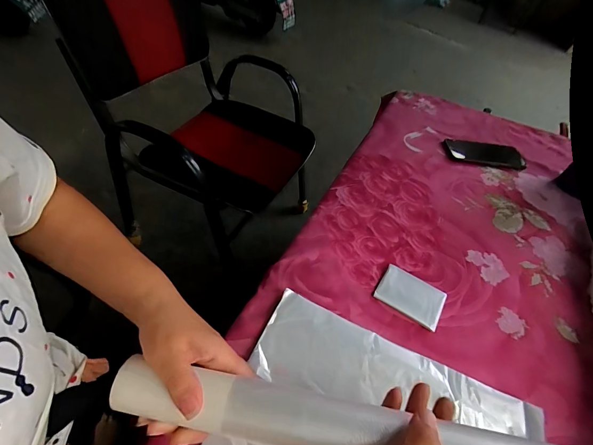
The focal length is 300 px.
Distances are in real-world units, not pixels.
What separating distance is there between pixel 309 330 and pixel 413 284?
0.545ft

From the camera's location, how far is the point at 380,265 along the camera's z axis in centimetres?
44.7

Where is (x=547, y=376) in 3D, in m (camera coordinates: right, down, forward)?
(0.299, 0.183, 0.362)

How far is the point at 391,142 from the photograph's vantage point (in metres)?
0.66

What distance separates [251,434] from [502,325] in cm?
35.6

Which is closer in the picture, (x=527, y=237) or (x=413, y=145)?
(x=527, y=237)

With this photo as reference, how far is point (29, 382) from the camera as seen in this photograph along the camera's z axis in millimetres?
200

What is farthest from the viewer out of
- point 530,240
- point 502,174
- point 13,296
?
point 502,174

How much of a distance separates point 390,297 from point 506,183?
0.38m

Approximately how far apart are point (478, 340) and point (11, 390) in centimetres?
45.2

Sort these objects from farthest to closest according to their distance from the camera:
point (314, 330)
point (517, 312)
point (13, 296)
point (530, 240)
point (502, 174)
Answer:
point (502, 174)
point (530, 240)
point (517, 312)
point (314, 330)
point (13, 296)

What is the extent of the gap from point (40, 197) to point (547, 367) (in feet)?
1.91

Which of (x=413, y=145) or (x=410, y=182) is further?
(x=413, y=145)

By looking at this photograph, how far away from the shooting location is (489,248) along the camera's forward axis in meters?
0.48

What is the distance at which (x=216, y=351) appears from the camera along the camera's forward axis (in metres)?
0.24

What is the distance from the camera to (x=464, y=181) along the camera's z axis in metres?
0.58

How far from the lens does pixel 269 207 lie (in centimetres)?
122.7

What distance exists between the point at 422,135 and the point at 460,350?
0.47 metres

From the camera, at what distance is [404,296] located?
0.41 m

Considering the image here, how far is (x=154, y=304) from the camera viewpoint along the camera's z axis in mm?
254

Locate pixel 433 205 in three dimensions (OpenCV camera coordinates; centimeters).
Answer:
(24.3, -3.1, 53.8)

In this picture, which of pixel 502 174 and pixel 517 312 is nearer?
pixel 517 312

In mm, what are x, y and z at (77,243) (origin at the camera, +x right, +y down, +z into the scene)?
(-202, 19, 280)
